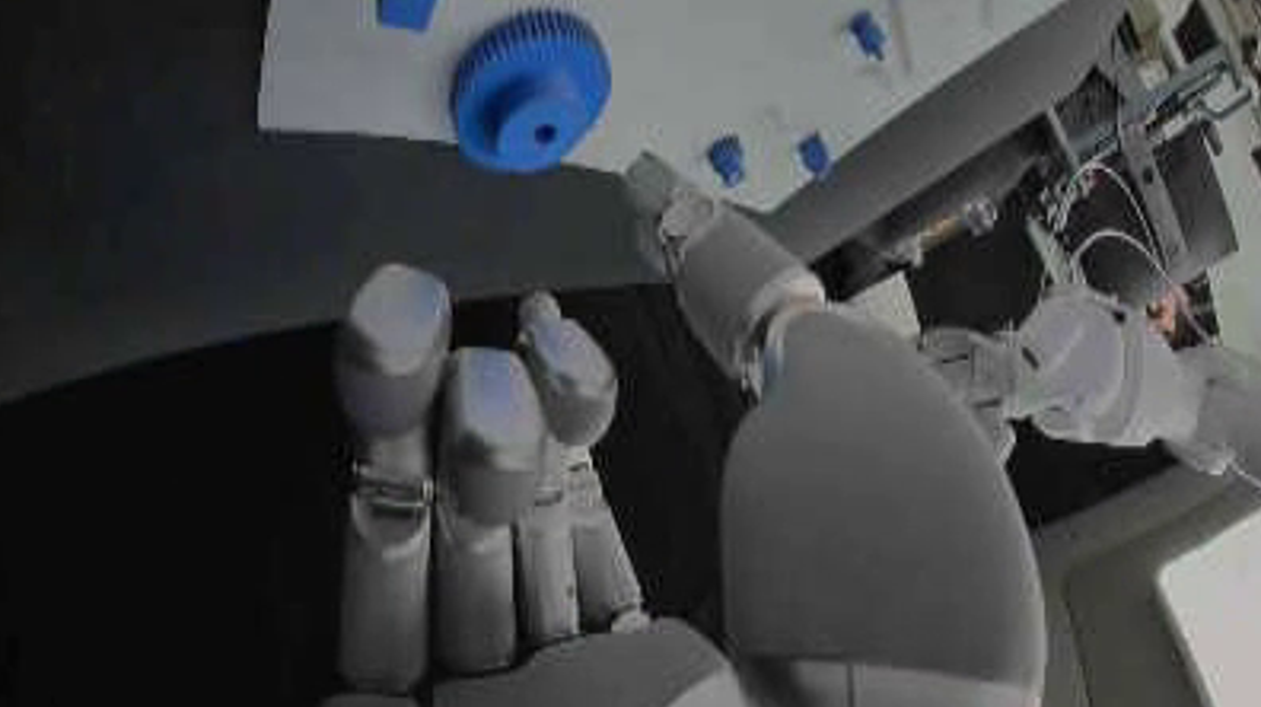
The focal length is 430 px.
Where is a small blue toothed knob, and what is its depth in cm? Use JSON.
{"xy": [533, 84], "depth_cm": 12.3}
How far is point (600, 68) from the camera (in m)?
0.135
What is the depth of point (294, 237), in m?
0.146
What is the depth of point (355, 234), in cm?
17.0
